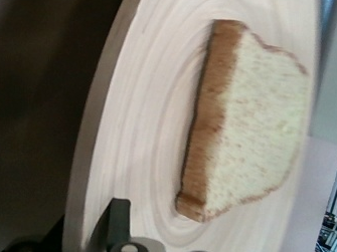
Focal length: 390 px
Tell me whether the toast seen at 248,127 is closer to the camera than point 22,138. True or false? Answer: false
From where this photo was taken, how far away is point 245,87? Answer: 10 inches
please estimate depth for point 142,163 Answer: 8 inches
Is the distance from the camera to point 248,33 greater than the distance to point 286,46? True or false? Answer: false
